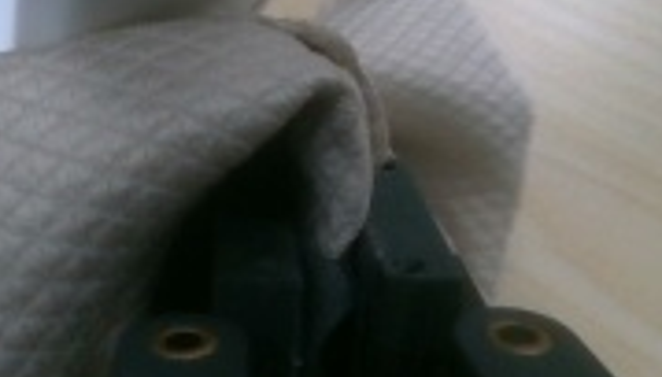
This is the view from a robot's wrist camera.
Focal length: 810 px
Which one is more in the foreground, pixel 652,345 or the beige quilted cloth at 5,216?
beige quilted cloth at 5,216
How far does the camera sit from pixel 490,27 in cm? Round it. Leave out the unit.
19
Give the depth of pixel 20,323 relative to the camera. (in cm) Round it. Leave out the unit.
7
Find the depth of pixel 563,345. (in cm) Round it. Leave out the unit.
7
